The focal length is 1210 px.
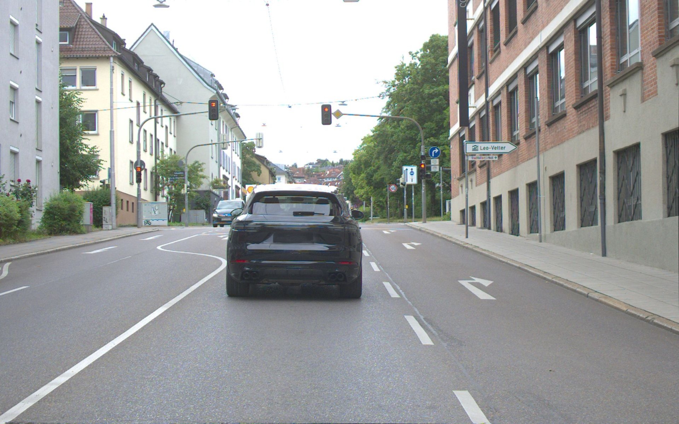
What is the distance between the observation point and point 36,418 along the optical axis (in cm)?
822

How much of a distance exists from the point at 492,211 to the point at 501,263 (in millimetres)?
21538

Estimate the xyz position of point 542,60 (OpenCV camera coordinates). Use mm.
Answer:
(6232, -4455, 36777)

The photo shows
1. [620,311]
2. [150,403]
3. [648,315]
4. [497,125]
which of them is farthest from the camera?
[497,125]

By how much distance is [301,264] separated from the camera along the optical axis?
16.6 m

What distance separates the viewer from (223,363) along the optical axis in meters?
11.1

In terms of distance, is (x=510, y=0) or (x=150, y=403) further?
(x=510, y=0)

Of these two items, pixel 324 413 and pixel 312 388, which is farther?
pixel 312 388

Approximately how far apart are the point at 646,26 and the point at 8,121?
94.7 ft

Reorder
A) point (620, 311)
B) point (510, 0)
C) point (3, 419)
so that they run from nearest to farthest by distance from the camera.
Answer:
point (3, 419) → point (620, 311) → point (510, 0)

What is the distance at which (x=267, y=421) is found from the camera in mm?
8209

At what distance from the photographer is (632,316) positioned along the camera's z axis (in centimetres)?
1665

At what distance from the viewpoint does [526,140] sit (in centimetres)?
4233

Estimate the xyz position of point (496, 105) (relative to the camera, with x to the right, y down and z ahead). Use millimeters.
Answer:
(6189, -3925, 47010)

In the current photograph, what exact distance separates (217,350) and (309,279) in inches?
193

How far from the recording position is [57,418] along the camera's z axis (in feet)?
27.2

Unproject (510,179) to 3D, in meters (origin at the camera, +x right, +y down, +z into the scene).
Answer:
(6.37, -1.03, 44.64)

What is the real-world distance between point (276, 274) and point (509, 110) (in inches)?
1212

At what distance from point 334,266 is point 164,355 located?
211 inches

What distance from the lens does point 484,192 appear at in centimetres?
5267

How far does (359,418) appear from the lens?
8.38m

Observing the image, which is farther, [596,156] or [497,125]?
[497,125]

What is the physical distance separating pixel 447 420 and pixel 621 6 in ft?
66.6
